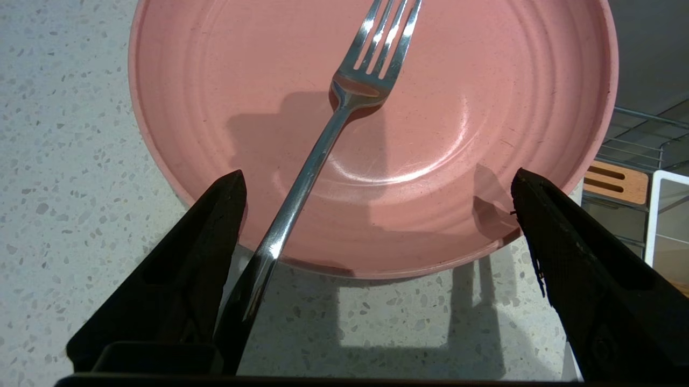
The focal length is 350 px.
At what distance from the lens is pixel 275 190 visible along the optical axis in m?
0.151

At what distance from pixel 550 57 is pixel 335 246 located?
5.17 inches

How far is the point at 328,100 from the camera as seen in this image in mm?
164

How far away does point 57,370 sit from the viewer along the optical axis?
142 mm

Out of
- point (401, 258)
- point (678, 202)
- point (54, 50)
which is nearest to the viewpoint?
point (401, 258)

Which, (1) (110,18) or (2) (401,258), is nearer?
(2) (401,258)

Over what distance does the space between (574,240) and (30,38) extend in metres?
0.260

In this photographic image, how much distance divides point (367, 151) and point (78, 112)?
5.69 inches

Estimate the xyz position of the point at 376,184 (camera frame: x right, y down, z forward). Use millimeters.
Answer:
(14, -6, 153)

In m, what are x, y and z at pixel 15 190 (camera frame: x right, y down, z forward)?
(-0.153, -0.004, 0.162)

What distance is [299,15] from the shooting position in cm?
17.1

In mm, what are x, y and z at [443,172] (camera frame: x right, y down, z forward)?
(44, -11, 154)

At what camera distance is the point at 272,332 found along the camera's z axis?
0.147 meters

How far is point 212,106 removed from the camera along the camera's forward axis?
16.0cm

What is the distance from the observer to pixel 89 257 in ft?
0.505

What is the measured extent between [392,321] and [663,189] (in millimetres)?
502

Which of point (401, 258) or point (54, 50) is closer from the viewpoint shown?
point (401, 258)

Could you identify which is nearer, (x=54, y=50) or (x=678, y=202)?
(x=54, y=50)

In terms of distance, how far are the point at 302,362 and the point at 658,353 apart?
11.7 centimetres

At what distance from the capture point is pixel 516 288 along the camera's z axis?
0.152 meters

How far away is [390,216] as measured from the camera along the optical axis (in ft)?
0.482

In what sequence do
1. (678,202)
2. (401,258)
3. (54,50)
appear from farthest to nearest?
(678,202)
(54,50)
(401,258)

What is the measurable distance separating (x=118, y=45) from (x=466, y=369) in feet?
0.753
